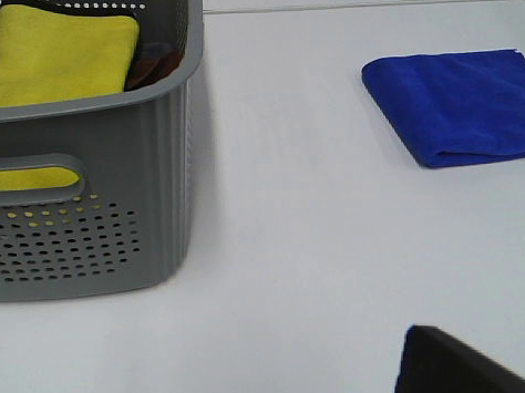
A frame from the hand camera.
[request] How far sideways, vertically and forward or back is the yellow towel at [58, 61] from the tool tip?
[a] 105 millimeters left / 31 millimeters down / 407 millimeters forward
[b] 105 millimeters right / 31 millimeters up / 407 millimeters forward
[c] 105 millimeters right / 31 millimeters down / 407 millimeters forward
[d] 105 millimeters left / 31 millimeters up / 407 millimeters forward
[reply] [d] 105 millimeters left / 31 millimeters up / 407 millimeters forward
